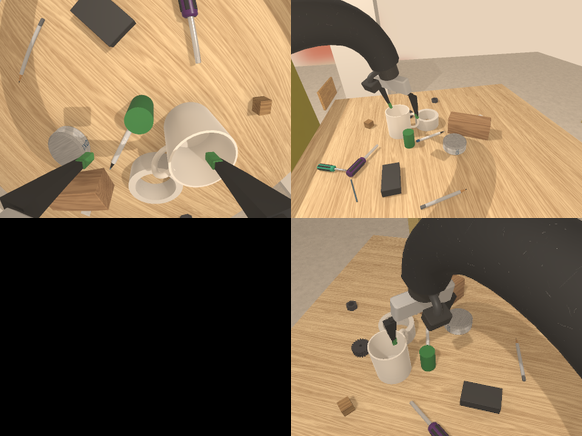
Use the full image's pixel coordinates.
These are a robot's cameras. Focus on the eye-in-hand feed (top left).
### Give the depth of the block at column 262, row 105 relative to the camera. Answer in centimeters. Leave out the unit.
23.5

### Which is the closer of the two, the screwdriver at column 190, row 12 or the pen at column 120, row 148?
screwdriver

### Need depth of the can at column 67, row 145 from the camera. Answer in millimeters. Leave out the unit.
271

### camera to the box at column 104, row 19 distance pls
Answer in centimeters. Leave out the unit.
20.5

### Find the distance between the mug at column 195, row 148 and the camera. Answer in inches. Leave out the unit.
11.3

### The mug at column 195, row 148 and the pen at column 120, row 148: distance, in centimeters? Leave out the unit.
13.9

